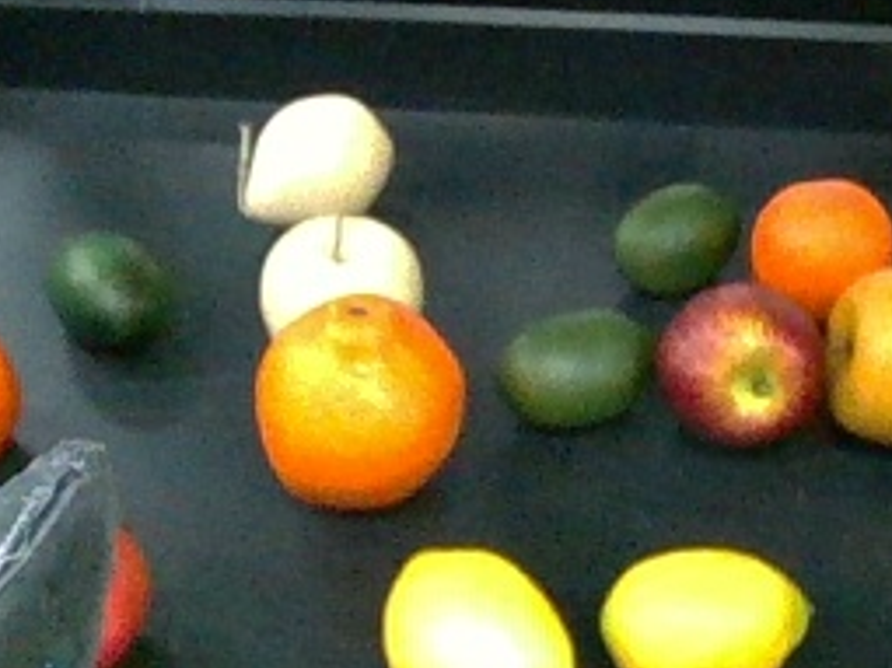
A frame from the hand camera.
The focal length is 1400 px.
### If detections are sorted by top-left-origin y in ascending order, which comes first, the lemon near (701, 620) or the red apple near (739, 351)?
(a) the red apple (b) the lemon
(a) the red apple

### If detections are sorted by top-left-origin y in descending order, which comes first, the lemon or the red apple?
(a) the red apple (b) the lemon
(b) the lemon

